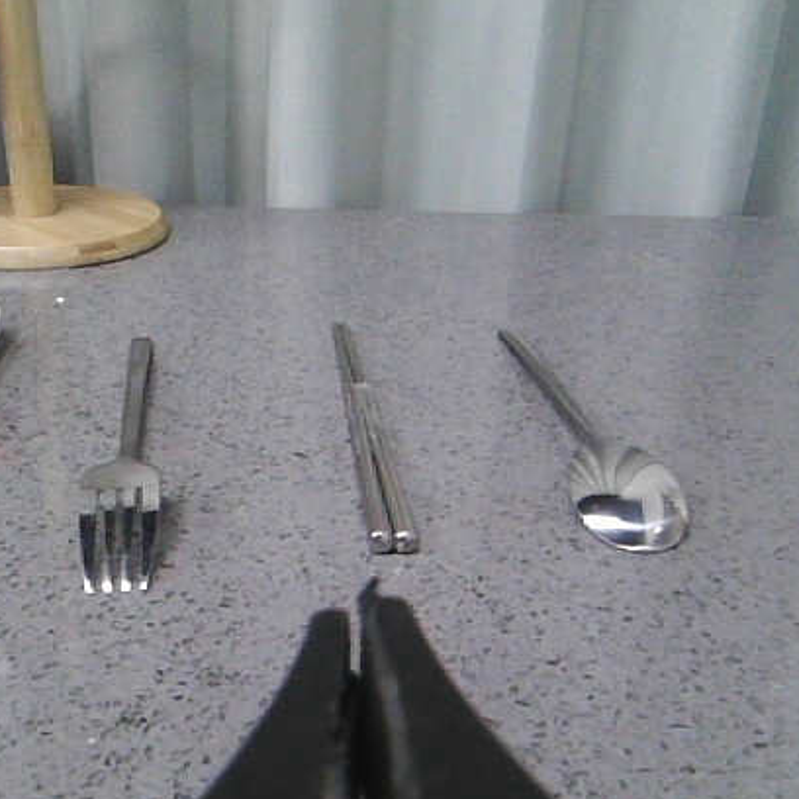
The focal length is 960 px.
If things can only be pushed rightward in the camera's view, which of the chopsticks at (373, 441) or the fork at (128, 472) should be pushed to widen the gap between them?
The chopsticks
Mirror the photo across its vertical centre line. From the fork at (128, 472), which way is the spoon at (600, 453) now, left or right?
Left
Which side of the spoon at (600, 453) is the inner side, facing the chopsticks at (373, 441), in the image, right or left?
Left
